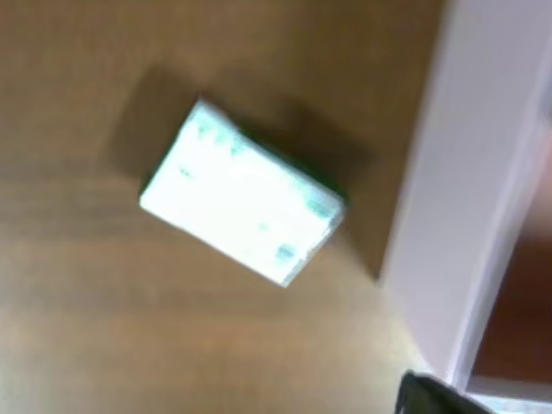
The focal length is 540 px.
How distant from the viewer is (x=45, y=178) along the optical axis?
0.872ft

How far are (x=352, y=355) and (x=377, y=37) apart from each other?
177 mm

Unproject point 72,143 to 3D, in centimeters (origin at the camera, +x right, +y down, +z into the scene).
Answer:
(-10.4, -3.3, 26.2)

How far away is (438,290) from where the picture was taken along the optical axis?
23.8cm

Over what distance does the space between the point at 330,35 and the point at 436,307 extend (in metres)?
0.13

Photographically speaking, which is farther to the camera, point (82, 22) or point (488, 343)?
point (488, 343)

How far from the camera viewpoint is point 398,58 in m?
0.27

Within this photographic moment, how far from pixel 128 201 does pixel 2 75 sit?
0.09 meters

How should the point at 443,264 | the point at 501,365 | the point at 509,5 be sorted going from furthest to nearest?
the point at 501,365
the point at 443,264
the point at 509,5

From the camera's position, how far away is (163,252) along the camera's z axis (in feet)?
0.95

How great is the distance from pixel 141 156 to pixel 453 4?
0.529 feet

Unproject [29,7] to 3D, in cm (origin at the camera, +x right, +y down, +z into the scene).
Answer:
(-11.6, -9.4, 23.8)

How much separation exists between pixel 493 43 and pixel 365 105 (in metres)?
0.07

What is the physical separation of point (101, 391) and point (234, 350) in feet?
0.28

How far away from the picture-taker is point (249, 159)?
247 millimetres

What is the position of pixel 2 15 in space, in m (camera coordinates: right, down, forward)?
(-0.129, -0.091, 0.237)

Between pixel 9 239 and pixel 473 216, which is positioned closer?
pixel 473 216

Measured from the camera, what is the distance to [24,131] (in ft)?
0.84

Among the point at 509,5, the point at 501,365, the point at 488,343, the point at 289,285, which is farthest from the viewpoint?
the point at 289,285

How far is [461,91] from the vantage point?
0.24 meters

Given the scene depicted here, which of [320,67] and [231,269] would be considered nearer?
[320,67]

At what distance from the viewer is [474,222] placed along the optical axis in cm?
21.6

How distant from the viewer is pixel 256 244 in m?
0.26
